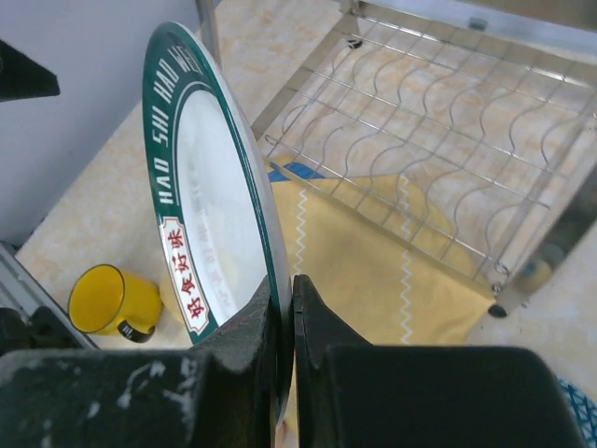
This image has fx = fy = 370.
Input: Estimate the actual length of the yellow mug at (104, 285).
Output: approx. 4.6 in
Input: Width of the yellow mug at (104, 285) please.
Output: approx. 3.1 in
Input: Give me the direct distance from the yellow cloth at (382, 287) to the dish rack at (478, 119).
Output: approx. 10.6 in
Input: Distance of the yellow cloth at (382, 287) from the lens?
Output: approx. 16.9 in
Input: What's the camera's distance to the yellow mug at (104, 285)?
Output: approx. 19.7 in
